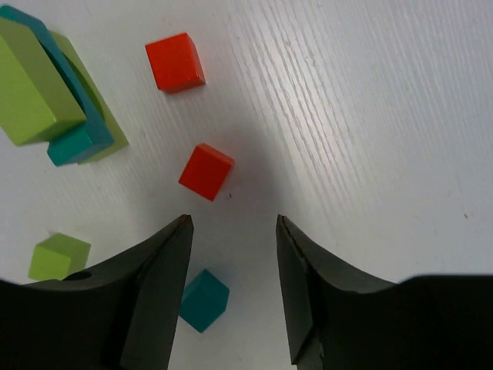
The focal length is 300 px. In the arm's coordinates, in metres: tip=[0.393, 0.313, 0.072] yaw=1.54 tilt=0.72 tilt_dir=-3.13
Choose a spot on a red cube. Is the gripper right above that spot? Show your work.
Red cube: at (208, 169)
Spot straight below the gripper: (240, 199)
Gap right in the image ≈ -0.018 m
Gap up in the image ≈ 0.023 m
Image right, in the arm's axes = (cos(yaw), sin(yaw)) = (cos(1.54), sin(1.54)) = (0.031, 1.000)
Image up, in the arm's axes = (-sin(yaw), cos(yaw)) = (-1.000, 0.031)
Move = gap right · image right + gap up · image up = -0.018 · (0.031, 1.000) + 0.023 · (-1.000, 0.031) = (-0.024, -0.017) m
Goal = tip + move = (0.393, 0.313) + (-0.024, -0.017) = (0.369, 0.296) m
Distance to move = √((-0.024)² + (-0.017)²) = 0.029 m
Lined up (within 0.02 m)? 0.029 ≥ 0.02, so no
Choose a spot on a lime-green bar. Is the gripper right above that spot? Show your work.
Lime-green bar: at (40, 109)
Spot straight below the gripper: (240, 199)
Gap right in the image ≈ -0.086 m
Gap up in the image ≈ 0.053 m
Image right, in the arm's axes = (cos(yaw), sin(yaw)) = (cos(1.54), sin(1.54)) = (0.031, 1.000)
Image up, in the arm's axes = (-sin(yaw), cos(yaw)) = (-1.000, 0.031)
Move = gap right · image right + gap up · image up = -0.086 · (0.031, 1.000) + 0.053 · (-1.000, 0.031) = (-0.056, -0.084) m
Goal = tip + move = (0.393, 0.313) + (-0.056, -0.084) = (0.337, 0.229) m
Distance to move = √((-0.056)² + (-0.084)²) = 0.101 m
Lined up (within 0.02 m)? 0.101 ≥ 0.02, so no
